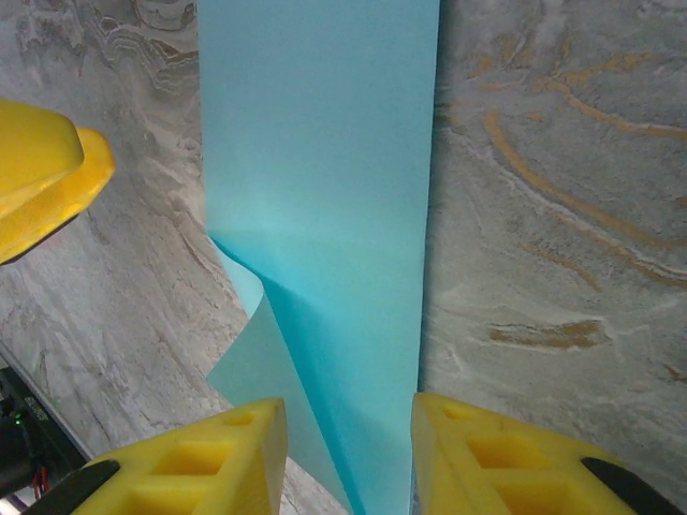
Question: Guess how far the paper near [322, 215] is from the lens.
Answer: It's roughly 12.6 centimetres from the lens.

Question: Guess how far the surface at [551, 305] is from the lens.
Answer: It's roughly 9.0 centimetres from the lens.

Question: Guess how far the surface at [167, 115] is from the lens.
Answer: It's roughly 17.2 centimetres from the lens.

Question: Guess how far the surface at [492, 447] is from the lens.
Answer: It's roughly 7.2 centimetres from the lens.

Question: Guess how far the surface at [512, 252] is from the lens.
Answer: It's roughly 9.4 centimetres from the lens.

